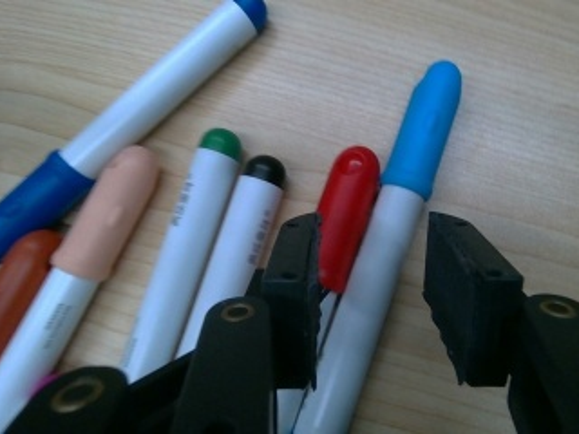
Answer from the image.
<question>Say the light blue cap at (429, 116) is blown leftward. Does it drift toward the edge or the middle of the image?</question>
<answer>the middle</answer>
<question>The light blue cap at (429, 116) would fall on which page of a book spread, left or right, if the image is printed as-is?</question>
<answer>right</answer>
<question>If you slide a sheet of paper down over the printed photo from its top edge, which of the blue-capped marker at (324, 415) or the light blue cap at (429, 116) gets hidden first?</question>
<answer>the light blue cap</answer>
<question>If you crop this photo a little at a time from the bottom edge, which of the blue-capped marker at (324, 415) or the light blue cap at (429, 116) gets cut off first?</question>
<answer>the blue-capped marker</answer>
